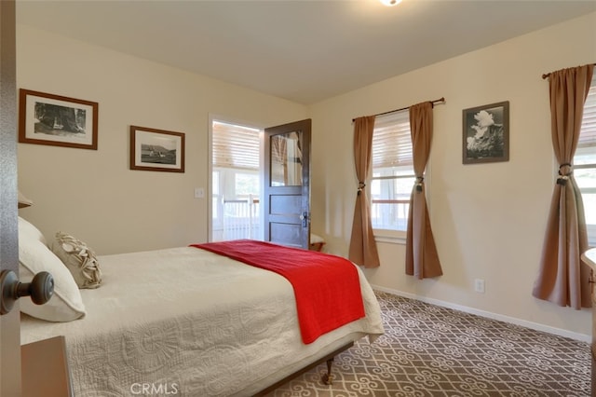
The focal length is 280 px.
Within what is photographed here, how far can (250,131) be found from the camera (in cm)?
524

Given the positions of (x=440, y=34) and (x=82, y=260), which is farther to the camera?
(x=440, y=34)

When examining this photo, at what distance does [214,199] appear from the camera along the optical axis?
16.5 ft

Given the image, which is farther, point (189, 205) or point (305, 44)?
point (189, 205)

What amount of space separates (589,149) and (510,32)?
1.24 metres

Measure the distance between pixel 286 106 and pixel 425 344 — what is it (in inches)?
142

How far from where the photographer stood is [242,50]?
291 centimetres

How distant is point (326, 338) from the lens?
5.50ft

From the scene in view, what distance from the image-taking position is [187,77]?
338cm

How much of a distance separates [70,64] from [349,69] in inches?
112

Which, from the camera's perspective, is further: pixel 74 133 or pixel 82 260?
pixel 74 133

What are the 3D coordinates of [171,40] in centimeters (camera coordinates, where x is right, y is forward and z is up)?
(-121, 271, 152)

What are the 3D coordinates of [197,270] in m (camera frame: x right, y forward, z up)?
(-0.65, 1.83, -0.47)

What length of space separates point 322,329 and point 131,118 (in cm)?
284

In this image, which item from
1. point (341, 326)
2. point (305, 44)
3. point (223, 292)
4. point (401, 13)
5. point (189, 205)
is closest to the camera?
point (223, 292)

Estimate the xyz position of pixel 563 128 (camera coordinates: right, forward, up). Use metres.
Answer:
(2.24, 2.38, 0.59)

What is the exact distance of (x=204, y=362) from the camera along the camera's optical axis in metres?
1.23

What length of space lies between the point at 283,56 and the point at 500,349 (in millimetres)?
3295

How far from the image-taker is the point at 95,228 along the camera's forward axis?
2.76 m

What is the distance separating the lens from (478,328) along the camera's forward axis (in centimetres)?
256

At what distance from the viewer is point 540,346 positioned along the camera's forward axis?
2.24 m

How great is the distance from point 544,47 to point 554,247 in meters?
1.78

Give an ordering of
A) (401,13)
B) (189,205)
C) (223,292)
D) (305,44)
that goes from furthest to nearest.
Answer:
1. (189,205)
2. (305,44)
3. (401,13)
4. (223,292)
